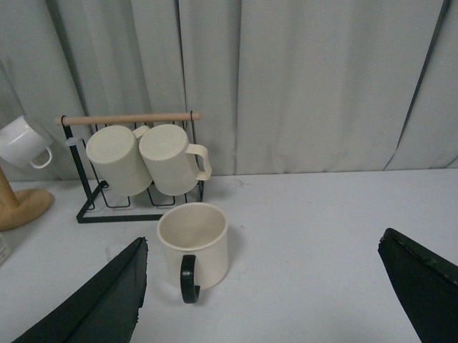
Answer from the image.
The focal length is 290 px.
### Where does the cup at (193, 229) sit, left or right, with respect to the gripper?
left

### Suppose you drive the end effector forward by 20 inches. Would you still come up short of the cup at (193, 229)?
no

